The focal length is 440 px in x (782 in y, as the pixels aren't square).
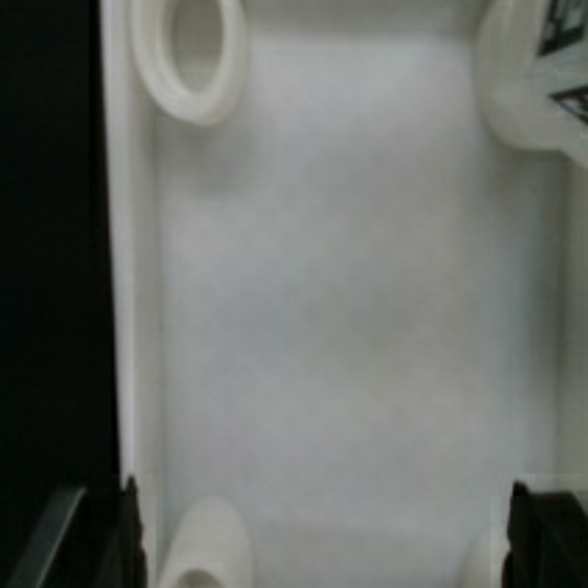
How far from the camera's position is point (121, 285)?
0.484ft

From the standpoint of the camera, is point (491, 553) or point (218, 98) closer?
point (218, 98)

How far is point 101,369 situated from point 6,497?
52mm

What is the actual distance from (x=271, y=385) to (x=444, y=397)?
0.067m

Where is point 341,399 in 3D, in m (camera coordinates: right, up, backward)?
(0.018, -0.023, -0.172)

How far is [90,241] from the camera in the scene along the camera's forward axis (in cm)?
17.0

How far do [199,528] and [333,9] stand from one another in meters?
0.118

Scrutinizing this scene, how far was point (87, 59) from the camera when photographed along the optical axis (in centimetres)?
16.4

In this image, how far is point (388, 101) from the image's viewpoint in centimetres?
16.1

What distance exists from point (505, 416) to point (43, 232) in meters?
0.182

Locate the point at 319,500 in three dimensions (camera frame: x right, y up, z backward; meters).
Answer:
(0.010, -0.046, -0.175)

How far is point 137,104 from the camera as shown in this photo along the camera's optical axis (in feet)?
0.492

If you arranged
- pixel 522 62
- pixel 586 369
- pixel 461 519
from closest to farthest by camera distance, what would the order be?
pixel 522 62
pixel 586 369
pixel 461 519

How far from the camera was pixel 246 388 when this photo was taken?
172 millimetres

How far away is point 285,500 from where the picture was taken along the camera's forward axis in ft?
0.576

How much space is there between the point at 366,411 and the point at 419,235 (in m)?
0.043

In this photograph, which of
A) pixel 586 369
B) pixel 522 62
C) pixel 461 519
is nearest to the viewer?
pixel 522 62

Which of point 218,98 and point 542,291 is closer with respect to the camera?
point 218,98

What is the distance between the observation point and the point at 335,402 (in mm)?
172

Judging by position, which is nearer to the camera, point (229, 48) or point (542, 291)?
point (229, 48)

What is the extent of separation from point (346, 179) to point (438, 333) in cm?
4.8

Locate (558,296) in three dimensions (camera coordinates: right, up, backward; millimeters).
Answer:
(99, -1, -165)

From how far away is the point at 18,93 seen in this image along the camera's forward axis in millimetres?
165
